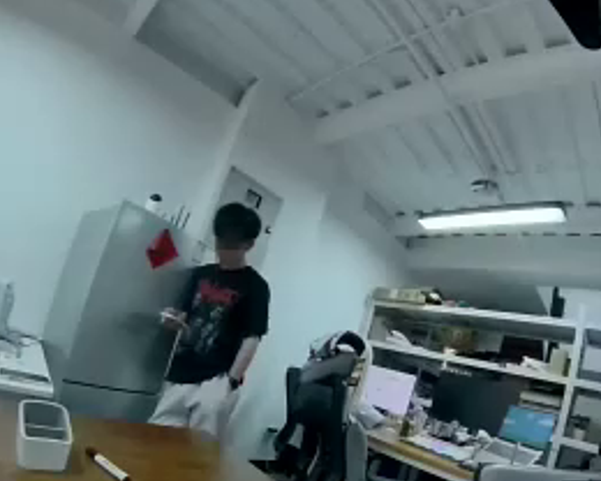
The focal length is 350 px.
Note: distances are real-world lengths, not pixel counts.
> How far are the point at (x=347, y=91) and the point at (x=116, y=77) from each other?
approximately 156 centimetres
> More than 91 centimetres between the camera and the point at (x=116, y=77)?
yes
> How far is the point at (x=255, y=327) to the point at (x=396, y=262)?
approximately 289 centimetres
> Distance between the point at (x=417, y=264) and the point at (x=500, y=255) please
approximately 97 centimetres
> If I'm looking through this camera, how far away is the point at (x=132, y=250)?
approximately 156 centimetres
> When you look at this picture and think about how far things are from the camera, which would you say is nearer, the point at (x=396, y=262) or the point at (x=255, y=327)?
the point at (x=255, y=327)
